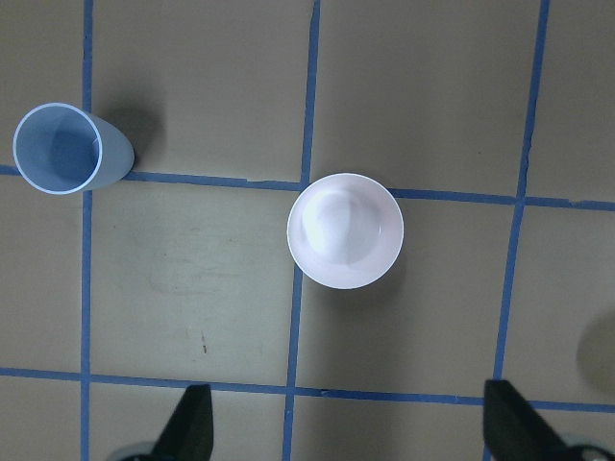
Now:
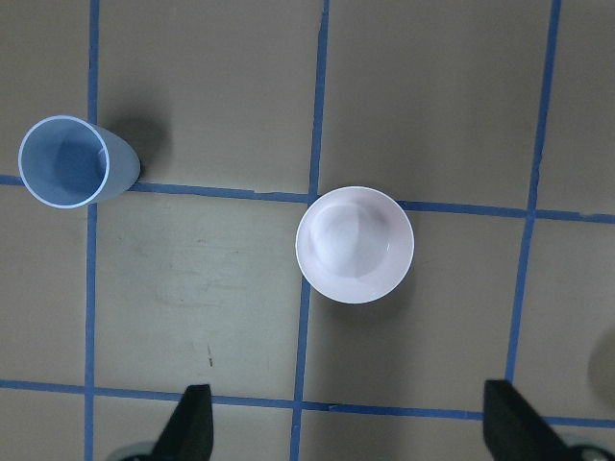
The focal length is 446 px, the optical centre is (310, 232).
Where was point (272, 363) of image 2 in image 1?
[265, 349]
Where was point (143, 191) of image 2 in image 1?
[137, 180]
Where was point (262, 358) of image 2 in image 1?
[256, 345]
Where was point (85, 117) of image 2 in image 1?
[79, 106]
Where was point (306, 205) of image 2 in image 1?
[298, 193]
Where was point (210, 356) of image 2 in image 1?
[204, 343]
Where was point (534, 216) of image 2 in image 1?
[524, 203]
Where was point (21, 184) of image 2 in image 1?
[16, 173]
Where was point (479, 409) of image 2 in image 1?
[471, 395]
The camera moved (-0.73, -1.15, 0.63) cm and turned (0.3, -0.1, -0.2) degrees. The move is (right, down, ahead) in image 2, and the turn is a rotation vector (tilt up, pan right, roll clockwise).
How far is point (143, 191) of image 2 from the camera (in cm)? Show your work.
Match in image 1: (137, 180)
Lens distortion: small
With the camera's turn undone = (137, 180) rotated by (-0.3, 0.1, 0.2) degrees = (138, 182)
Shift in y = 182 - 191 = -9 px, too small to triangulate
Depth by eye ~ 48.8 cm
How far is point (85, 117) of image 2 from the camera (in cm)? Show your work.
Match in image 1: (79, 106)
Lens distortion: small
With the camera's turn undone = (79, 106) rotated by (-0.3, 0.1, 0.2) degrees = (81, 108)
Shift in y = 108 - 117 = -9 px, too small to triangulate
Depth by eye ~ 48.0 cm
